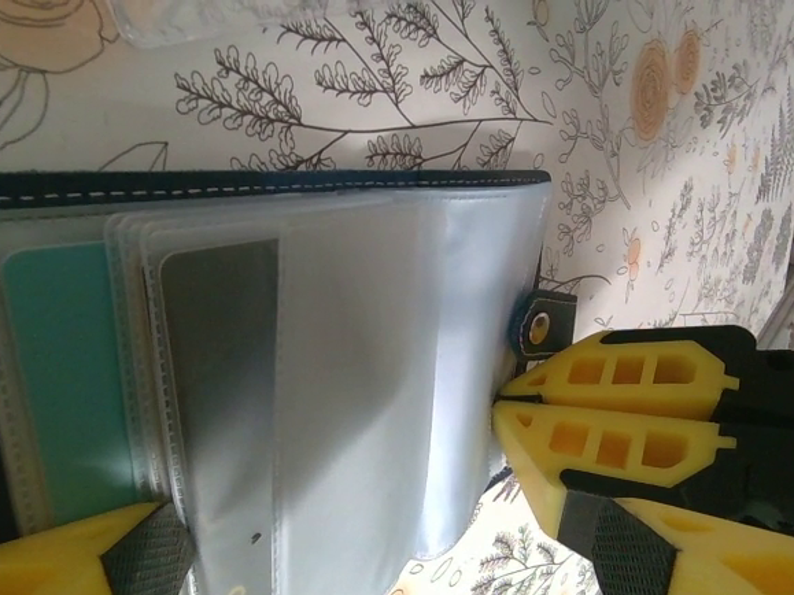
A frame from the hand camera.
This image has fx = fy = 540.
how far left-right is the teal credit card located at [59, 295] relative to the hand Left 4.7 centimetres
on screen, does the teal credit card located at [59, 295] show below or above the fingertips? Above
